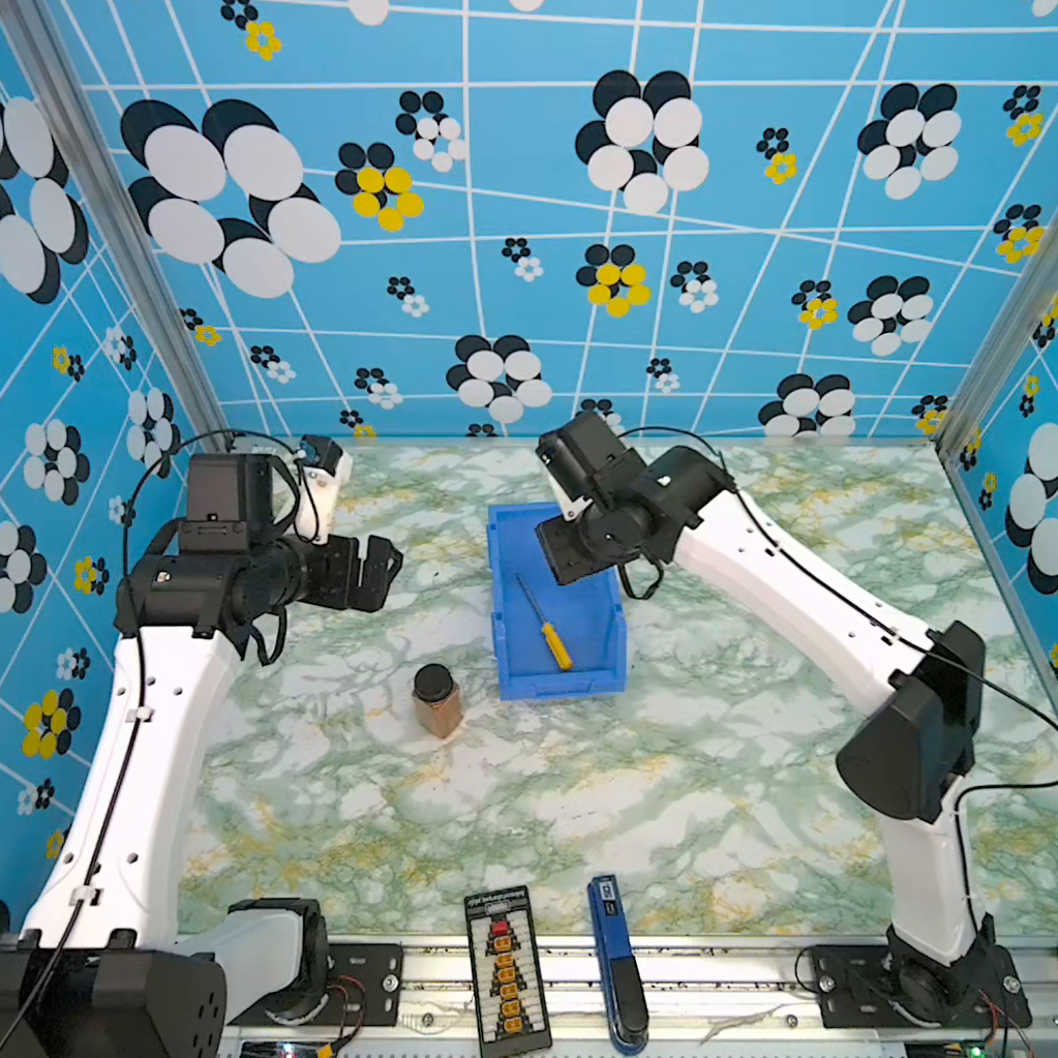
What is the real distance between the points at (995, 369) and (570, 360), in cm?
62.1
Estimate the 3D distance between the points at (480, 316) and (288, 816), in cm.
69.7
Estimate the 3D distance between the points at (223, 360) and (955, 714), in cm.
104.3
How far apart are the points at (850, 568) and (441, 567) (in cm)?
57.6
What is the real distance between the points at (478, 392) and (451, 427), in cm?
8.5
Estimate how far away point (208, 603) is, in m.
0.490
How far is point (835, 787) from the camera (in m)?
0.875
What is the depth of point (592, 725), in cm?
92.7
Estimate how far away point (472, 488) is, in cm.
116.6
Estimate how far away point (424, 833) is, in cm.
84.9
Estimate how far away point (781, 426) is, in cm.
124.3
